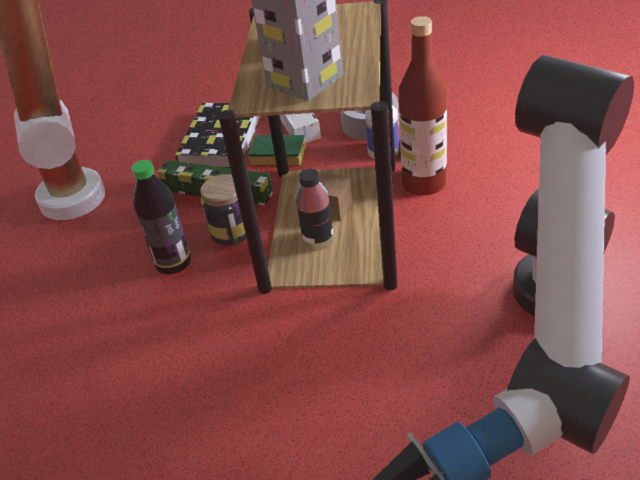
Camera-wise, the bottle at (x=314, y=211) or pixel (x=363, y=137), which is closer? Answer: The bottle at (x=314, y=211)
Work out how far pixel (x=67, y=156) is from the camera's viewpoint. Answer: 1.277 m
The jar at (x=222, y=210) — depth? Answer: 1.194 m
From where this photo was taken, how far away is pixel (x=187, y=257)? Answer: 1.219 m
